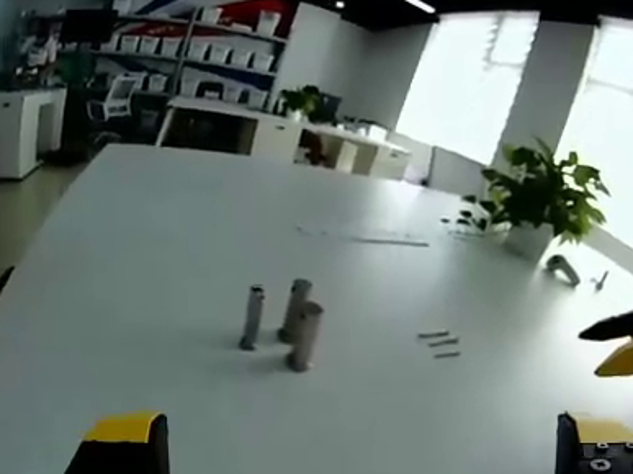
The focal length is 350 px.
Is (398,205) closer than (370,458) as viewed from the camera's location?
No

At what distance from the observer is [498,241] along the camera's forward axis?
3.194 feet

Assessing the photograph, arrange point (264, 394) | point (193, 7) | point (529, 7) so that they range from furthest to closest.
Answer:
point (193, 7)
point (529, 7)
point (264, 394)

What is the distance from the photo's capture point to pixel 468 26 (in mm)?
3327

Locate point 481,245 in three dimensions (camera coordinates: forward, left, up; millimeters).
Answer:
(857, -441, -19)

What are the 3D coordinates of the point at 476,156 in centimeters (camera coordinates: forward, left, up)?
(319.7, -160.1, 85.5)

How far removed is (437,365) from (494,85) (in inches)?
140.95

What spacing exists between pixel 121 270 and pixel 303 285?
0.23m

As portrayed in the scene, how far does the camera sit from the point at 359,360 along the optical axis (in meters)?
0.34

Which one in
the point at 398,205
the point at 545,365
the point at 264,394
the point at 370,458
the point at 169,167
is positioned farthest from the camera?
the point at 398,205

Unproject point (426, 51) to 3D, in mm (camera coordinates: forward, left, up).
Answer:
(3968, -1363, 2499)

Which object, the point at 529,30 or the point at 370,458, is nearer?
the point at 370,458

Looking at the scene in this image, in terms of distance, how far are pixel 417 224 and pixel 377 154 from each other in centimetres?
252.6

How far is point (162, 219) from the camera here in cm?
52.1

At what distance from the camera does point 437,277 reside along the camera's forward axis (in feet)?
1.90

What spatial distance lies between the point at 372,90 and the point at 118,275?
5270 mm

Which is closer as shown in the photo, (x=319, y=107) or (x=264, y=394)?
(x=264, y=394)

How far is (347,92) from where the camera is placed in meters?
5.46

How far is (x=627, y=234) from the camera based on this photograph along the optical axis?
5.688ft

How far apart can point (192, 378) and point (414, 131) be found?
430.1 cm

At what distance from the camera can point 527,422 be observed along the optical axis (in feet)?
0.92

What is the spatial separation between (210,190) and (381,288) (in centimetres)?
42.1

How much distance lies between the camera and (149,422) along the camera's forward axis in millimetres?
88
